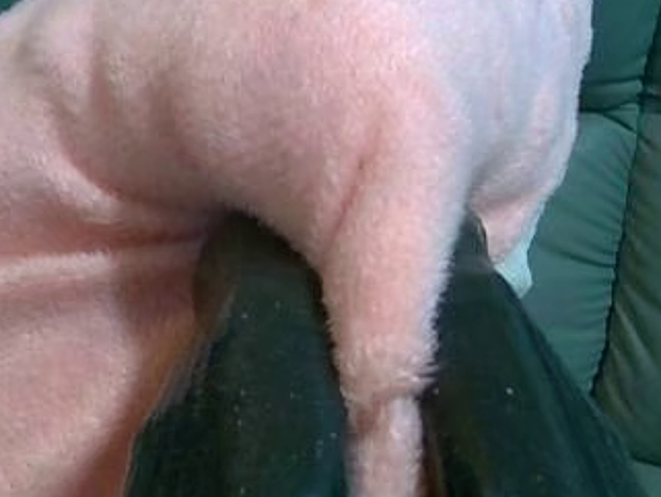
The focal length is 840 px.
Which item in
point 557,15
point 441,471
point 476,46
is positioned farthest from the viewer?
point 557,15

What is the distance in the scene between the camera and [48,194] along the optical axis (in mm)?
102

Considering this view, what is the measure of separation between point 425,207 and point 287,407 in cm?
2.0

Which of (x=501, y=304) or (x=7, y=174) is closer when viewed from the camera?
(x=501, y=304)

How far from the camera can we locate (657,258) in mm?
666

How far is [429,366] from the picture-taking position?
66 mm

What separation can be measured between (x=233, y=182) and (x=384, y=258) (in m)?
0.021

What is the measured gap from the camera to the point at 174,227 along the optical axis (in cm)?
9.8

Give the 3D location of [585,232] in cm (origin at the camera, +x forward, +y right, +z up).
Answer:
(68.0, 20.4, 1.4)

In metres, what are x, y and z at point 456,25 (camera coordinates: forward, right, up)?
(0.083, 0.013, 0.023)

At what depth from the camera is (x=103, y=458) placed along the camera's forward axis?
3.91 inches

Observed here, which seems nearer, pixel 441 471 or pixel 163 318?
pixel 441 471

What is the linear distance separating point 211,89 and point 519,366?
0.040 metres

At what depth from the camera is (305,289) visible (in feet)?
0.237

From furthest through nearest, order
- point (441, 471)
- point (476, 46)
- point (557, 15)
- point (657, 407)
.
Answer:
point (657, 407)
point (557, 15)
point (476, 46)
point (441, 471)

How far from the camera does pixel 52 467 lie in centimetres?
10.0

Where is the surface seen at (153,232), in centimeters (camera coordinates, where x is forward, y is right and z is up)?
(10.0, -2.2, 0.2)

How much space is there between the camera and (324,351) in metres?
0.067

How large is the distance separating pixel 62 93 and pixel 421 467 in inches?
2.57

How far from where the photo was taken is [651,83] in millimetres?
657

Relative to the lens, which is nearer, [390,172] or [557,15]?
[390,172]

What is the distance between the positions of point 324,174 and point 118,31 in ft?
0.133
